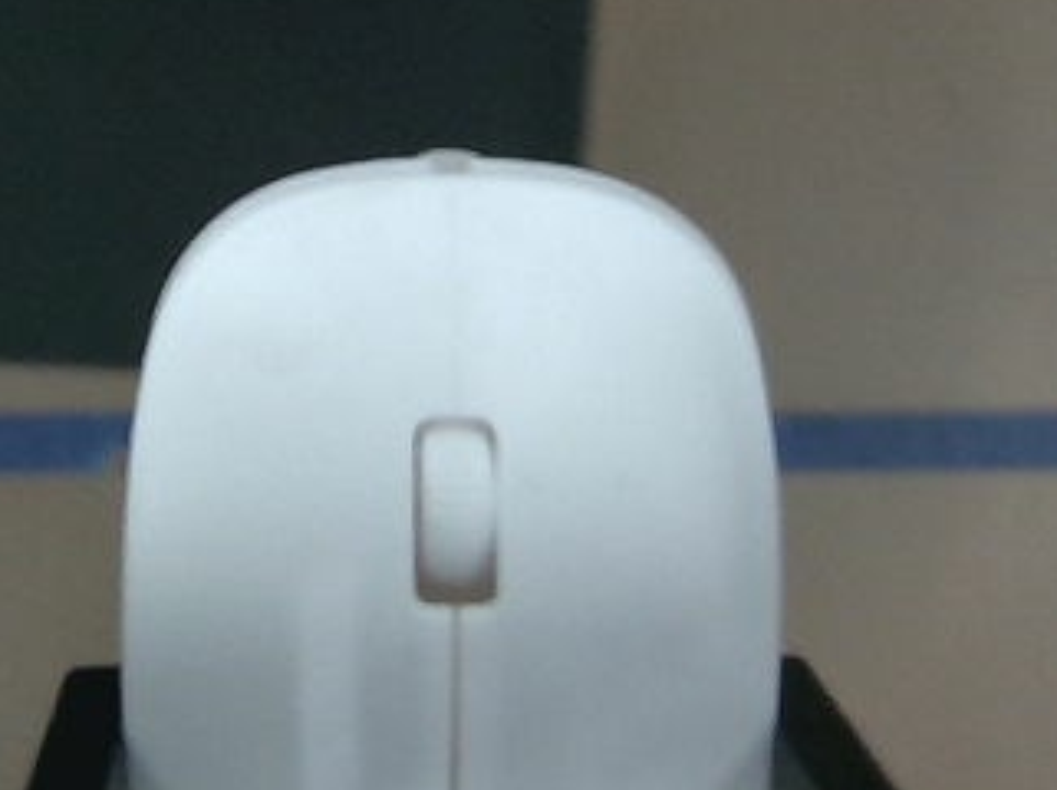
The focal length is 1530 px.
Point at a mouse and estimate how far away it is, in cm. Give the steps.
Position in the image: (456, 551)
Edge pixels: (126, 564), (778, 564)
Size in pixels = 778 - 126 = 652 px
Physical size: about 5.9 cm
Depth = focal length * physical size / size in pixels = 1530 * 5.9 / 652 = 13.8 cm
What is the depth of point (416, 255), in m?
0.138
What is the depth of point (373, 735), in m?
0.139
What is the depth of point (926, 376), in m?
0.250
